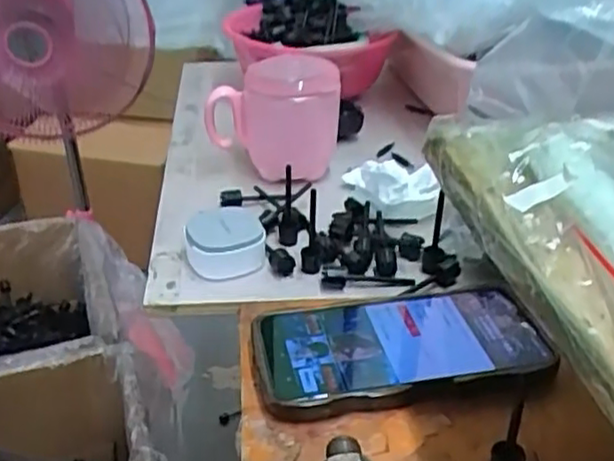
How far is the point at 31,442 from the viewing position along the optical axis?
79.6cm

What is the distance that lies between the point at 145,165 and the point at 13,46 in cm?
51.1

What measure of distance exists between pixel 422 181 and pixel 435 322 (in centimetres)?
16.5

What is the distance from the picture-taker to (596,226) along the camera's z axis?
25.1cm

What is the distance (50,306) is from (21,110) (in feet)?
1.081

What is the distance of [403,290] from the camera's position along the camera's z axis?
1.508 feet

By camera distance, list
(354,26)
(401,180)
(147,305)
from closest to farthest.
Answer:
(147,305) < (401,180) < (354,26)

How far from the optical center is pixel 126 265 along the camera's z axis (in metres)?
1.104

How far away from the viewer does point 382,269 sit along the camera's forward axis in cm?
47.1

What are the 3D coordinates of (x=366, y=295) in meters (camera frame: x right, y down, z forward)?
(0.039, 0.043, 0.452)

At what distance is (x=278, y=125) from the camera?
0.535m

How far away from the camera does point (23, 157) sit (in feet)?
5.369

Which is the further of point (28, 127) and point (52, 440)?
point (28, 127)

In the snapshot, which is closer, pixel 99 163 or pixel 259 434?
pixel 259 434

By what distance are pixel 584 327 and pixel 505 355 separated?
0.170 meters

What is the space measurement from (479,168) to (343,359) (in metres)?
0.136

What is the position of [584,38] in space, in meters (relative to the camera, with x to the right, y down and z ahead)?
(0.140, -0.097, 0.351)

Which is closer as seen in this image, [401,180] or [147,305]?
[147,305]

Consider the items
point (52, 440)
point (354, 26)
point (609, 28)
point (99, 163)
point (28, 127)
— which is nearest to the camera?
point (609, 28)

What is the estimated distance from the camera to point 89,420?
0.805 metres

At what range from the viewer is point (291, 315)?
42.0 cm

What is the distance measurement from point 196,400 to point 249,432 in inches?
37.42

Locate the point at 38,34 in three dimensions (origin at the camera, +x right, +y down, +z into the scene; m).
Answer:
(-0.356, -0.260, 0.894)
